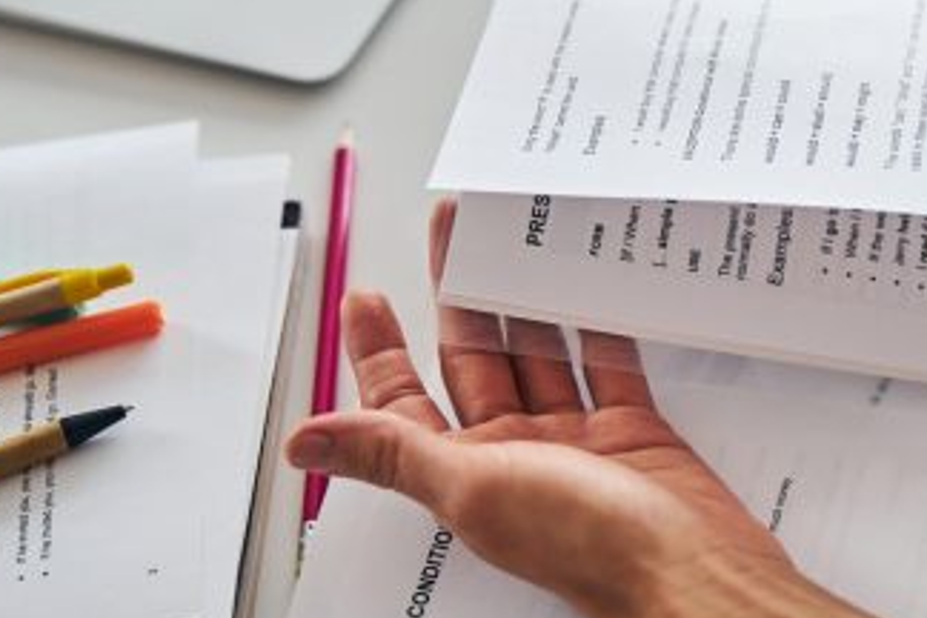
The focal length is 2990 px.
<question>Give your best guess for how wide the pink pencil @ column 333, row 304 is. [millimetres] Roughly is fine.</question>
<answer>6 mm</answer>
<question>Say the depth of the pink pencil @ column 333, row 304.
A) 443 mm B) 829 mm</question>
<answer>B</answer>
